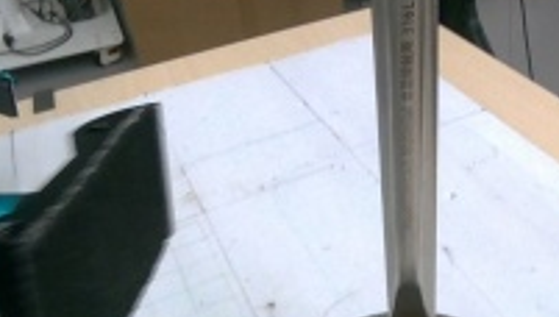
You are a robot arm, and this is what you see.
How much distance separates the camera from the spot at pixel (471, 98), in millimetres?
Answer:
559
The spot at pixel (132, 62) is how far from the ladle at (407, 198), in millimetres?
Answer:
1935
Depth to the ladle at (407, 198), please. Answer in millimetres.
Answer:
199
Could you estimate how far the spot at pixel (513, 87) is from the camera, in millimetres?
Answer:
564
